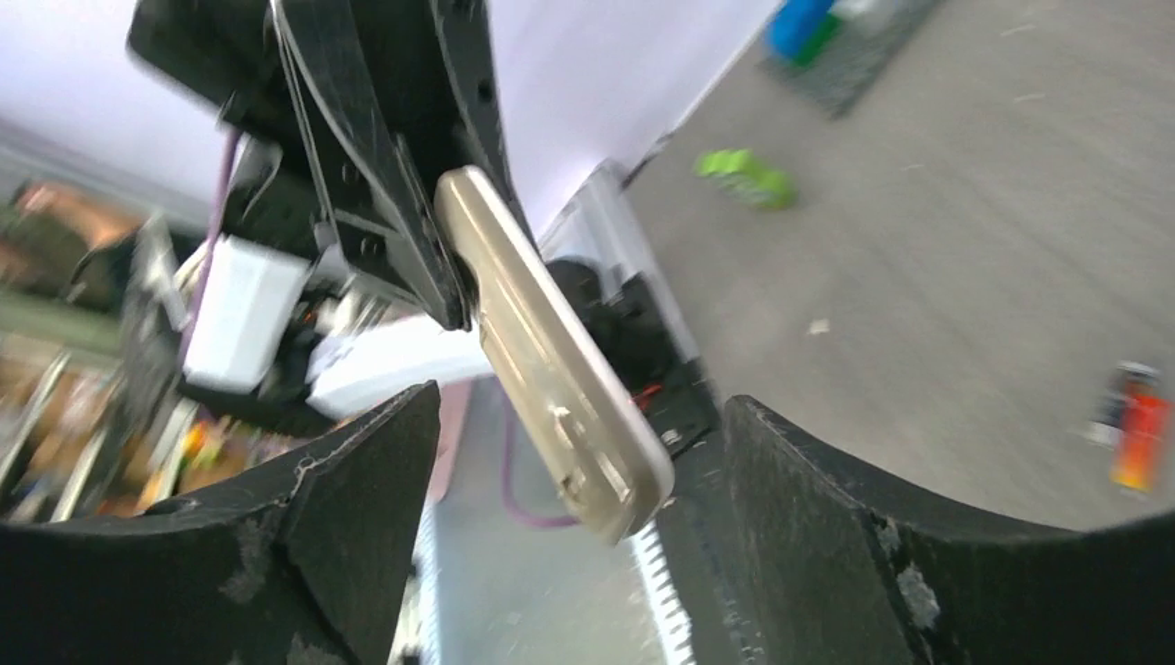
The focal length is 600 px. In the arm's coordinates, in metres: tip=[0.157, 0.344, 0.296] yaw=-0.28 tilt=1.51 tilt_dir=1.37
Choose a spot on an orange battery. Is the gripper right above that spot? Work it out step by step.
Orange battery: pixel (1136, 463)
Spot straight below the gripper: (601, 411)
Offset right in the image: about 0.068 m
Offset up in the image: about 0.033 m (as if seen from straight overhead; perspective puts the point's pixel below the landing spot)
Image right, in the arm's axes = (cos(yaw), sin(yaw)) = (cos(-0.28), sin(-0.28)) = (0.961, -0.276)
Image up, in the arm's axes = (-sin(yaw), cos(yaw)) = (0.276, 0.961)
Move = offset right * image right + offset up * image up = 0.068 * (0.961, -0.276) + 0.033 * (0.276, 0.961) = (0.074, 0.013) m
Goal = tip + move = (0.157, 0.344) + (0.074, 0.013) = (0.231, 0.357) m
Length of the move = sqrt(0.074^2 + 0.013^2) = 0.075 m
Lined up (within 0.02 m)? 0.075 >= 0.02, so no
